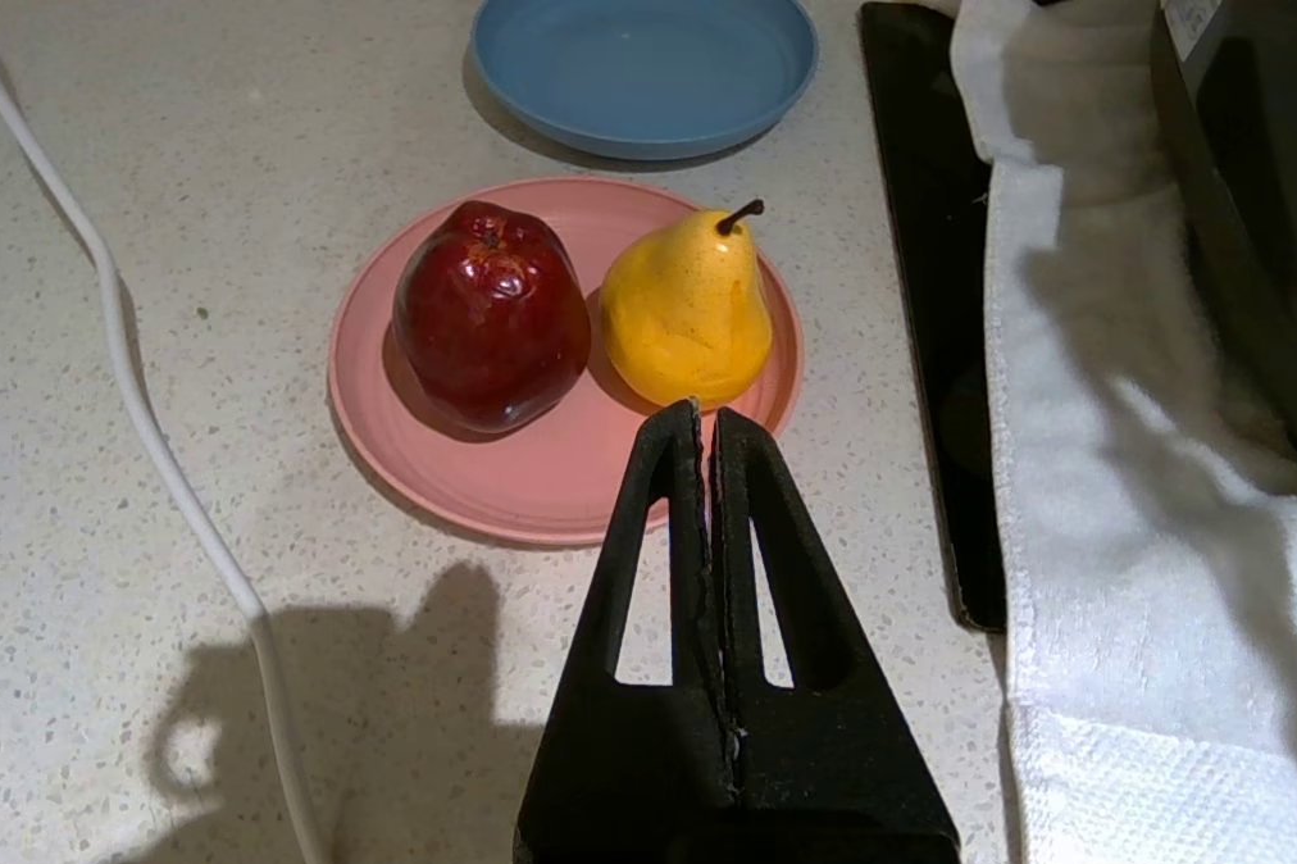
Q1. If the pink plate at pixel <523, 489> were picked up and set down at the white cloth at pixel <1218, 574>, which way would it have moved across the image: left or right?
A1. right

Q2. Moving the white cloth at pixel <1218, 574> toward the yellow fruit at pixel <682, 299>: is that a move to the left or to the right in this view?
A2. left

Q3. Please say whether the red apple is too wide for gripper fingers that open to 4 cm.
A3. yes

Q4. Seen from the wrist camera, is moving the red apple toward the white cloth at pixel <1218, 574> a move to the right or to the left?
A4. right

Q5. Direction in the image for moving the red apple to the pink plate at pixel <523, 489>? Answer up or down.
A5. down

